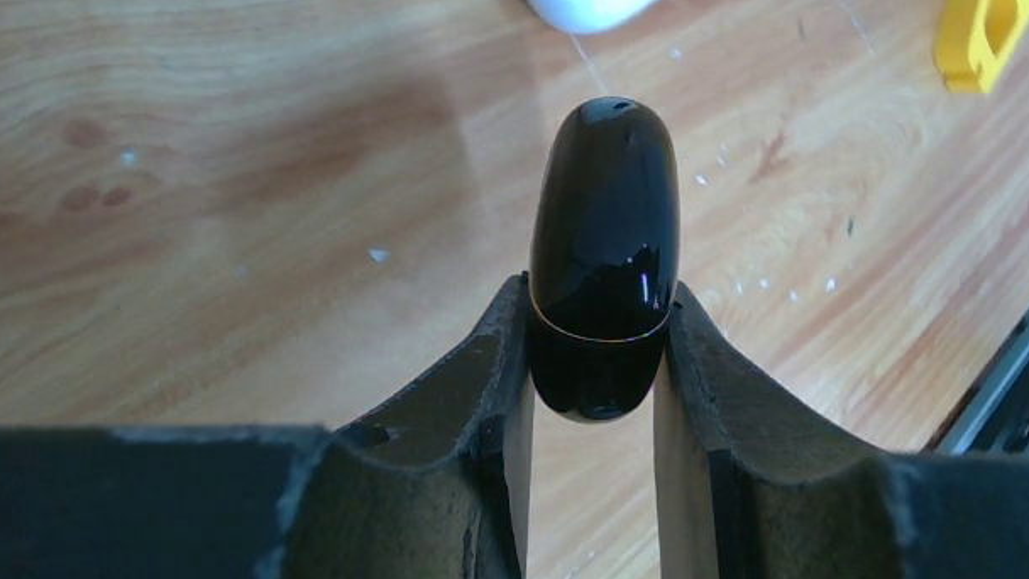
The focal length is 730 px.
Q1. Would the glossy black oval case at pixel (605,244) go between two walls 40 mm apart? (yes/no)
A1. yes

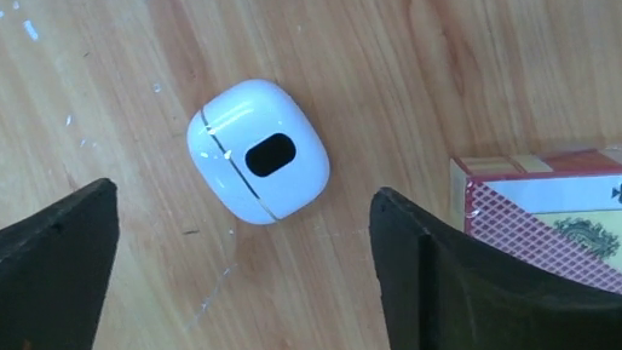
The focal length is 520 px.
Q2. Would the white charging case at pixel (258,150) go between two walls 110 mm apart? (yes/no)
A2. yes

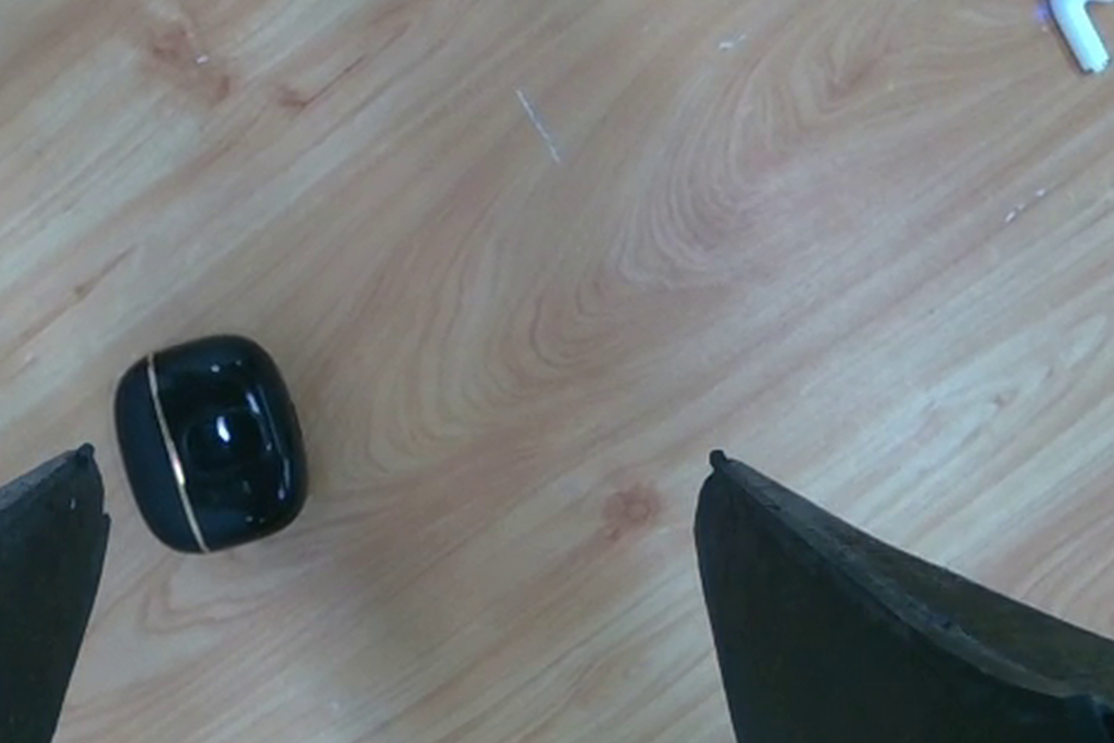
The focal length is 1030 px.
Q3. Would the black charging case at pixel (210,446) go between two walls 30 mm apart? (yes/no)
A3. no

